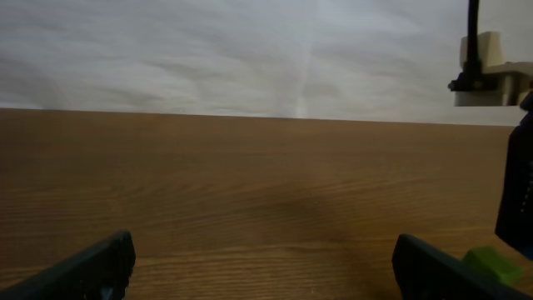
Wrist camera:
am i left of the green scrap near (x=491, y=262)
yep
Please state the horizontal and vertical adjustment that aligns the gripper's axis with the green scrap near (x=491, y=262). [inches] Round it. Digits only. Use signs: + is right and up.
7, -4
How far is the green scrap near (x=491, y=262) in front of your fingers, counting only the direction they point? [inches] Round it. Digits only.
4
